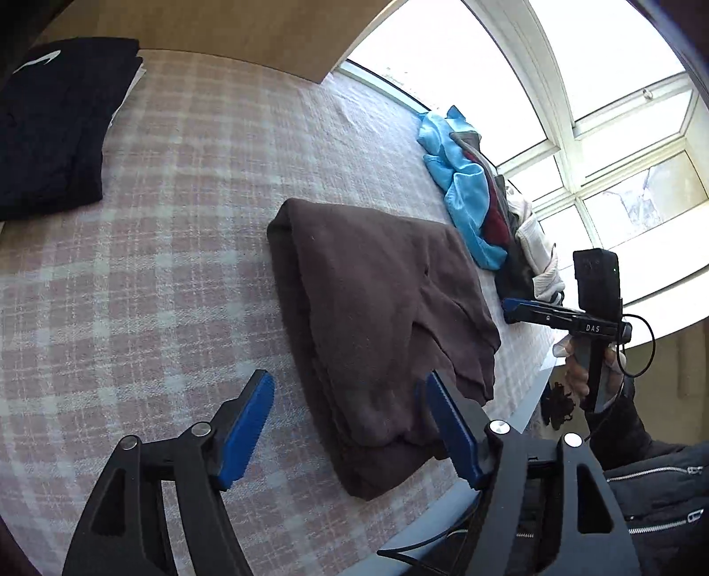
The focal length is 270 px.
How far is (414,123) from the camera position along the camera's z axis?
0.558m

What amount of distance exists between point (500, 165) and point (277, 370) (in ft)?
3.749

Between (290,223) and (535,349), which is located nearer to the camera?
(290,223)

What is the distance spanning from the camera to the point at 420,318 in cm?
24.1

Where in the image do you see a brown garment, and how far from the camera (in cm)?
[377, 310], 21.2 cm

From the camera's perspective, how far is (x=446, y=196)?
1.503ft

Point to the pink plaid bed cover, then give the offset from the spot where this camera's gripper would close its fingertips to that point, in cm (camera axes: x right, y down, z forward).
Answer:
(177, 265), offset (-13.4, -6.0, 4.6)

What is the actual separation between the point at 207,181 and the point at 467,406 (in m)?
0.258

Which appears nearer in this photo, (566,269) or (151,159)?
(151,159)

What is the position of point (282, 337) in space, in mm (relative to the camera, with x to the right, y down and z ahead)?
(-57, 32, 216)

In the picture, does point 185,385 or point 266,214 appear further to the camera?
point 266,214

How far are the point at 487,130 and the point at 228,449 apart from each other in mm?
991

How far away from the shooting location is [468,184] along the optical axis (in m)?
0.437

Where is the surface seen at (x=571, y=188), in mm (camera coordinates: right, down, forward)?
(1238, -621, 1074)

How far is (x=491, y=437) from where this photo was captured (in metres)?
0.067

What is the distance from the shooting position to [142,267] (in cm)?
15.8

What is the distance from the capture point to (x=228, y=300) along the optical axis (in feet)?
0.643

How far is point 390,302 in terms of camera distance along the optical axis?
22.2 centimetres

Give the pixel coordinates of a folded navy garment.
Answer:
[48,124]

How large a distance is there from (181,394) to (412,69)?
2.348 feet
